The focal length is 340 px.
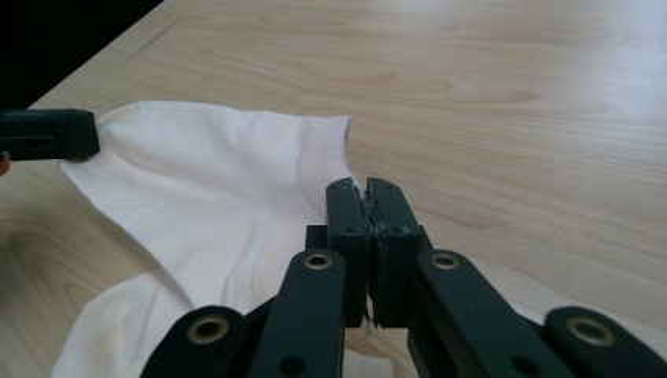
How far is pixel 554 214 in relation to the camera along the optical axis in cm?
15.6

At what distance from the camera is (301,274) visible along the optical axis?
6.8 centimetres

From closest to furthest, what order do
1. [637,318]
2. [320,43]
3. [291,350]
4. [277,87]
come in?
1. [291,350]
2. [637,318]
3. [277,87]
4. [320,43]

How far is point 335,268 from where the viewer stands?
0.228ft

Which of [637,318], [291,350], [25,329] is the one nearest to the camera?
[291,350]

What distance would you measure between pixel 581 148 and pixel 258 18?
0.31 metres

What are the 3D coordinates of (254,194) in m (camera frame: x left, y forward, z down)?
(0.040, 0.174, 0.003)

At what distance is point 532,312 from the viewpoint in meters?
0.14

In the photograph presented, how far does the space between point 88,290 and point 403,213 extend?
20.6cm

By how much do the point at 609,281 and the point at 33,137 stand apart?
0.28 metres

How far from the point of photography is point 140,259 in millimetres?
205

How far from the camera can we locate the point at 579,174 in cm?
16.5

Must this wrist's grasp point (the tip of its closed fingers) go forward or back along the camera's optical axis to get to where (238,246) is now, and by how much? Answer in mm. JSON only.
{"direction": "forward", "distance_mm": 59}

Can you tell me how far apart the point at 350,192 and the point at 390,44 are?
20.3 cm

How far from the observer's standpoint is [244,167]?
0.569ft

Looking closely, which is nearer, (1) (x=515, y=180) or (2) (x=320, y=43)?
(1) (x=515, y=180)

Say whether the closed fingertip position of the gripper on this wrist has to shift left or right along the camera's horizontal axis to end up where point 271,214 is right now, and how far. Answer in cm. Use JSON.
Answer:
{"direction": "left", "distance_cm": 3.9}

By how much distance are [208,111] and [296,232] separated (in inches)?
3.34

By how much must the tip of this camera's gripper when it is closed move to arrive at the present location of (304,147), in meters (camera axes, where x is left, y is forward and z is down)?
(0.023, 0.055, -0.027)

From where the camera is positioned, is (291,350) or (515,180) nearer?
(291,350)

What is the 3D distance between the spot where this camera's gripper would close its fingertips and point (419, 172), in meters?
0.09

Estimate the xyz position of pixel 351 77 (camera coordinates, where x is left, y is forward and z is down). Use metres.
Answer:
(-0.014, 0.254, -0.082)

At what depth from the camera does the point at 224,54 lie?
0.33 meters

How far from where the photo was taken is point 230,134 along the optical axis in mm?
178

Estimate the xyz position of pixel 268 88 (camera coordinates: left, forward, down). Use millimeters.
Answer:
(52, 274, -80)

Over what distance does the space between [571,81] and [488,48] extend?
2.34 inches

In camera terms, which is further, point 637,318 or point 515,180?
point 515,180
